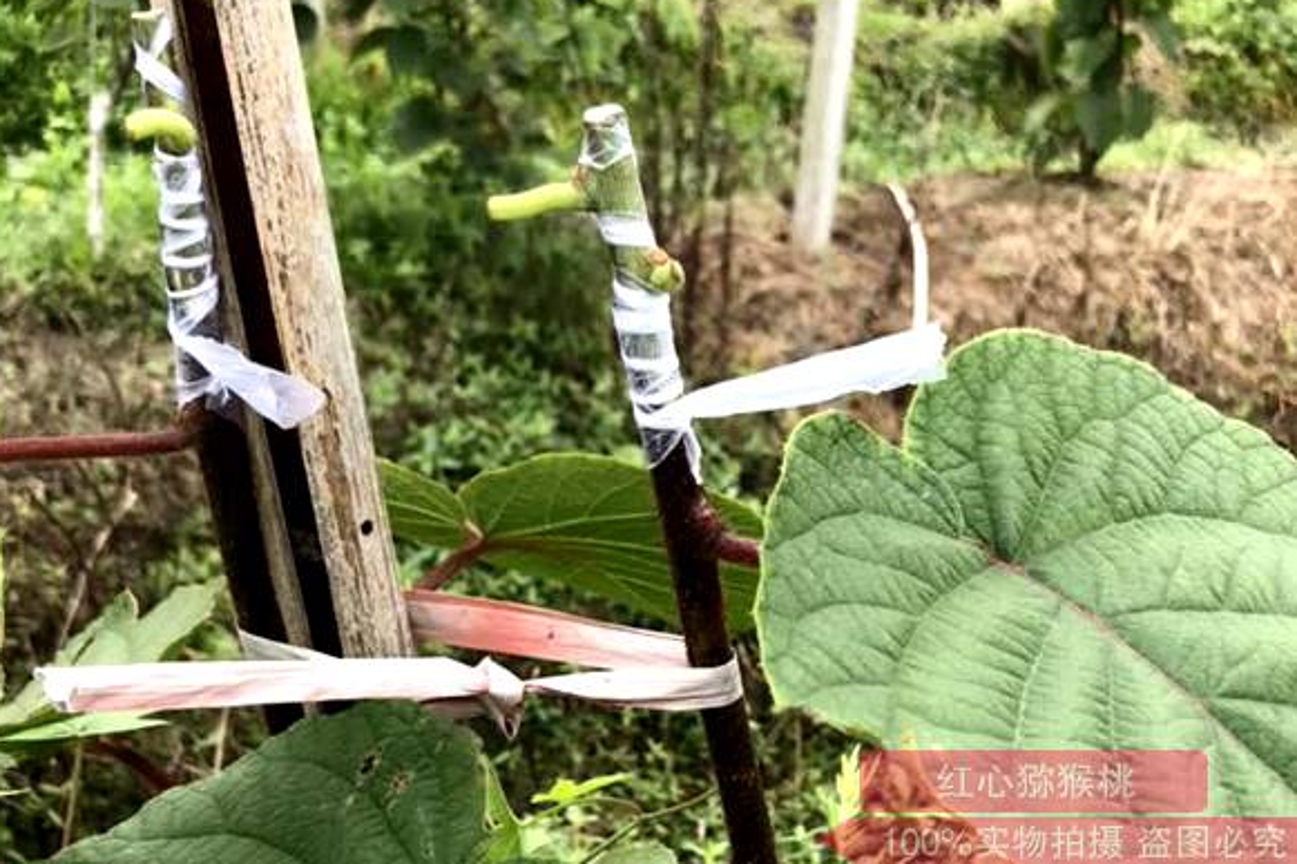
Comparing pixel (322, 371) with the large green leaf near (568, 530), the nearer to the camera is pixel (322, 371).
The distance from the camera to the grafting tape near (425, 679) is 0.68 m.
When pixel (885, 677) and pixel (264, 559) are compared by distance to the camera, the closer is pixel (885, 677).
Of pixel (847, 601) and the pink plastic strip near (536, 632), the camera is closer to pixel (847, 601).
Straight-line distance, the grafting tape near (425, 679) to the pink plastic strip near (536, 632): 0.05 m.
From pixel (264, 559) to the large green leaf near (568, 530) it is 0.12 m.
